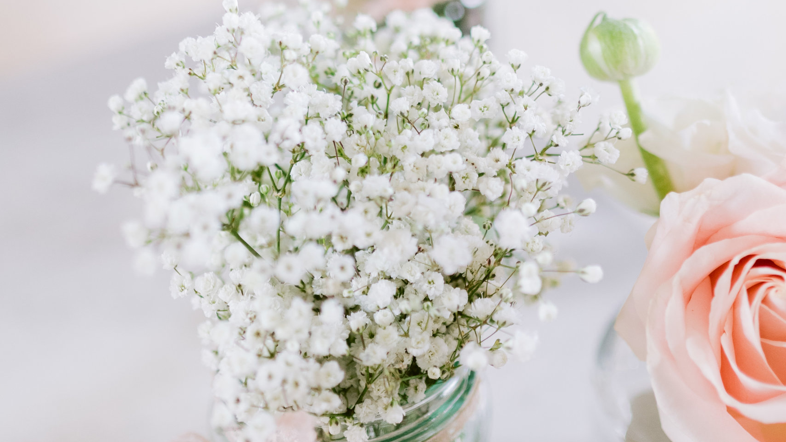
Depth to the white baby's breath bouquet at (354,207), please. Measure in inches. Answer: It's about 15.5 in away.
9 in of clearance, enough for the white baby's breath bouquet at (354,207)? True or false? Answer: true
